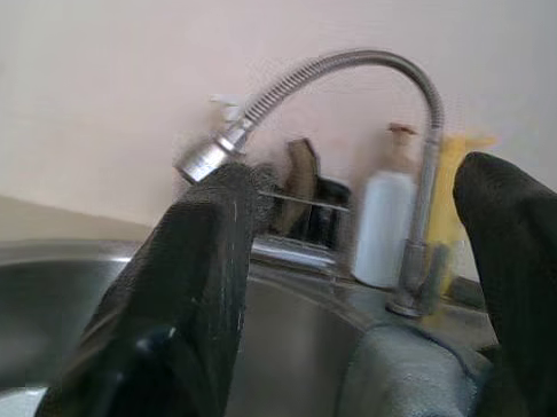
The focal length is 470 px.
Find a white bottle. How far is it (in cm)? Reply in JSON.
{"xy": [383, 229], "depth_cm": 53.3}
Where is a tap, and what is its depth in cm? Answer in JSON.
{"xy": [222, 146], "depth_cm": 36.2}
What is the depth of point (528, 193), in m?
0.077
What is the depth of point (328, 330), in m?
0.452
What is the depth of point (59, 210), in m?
0.623
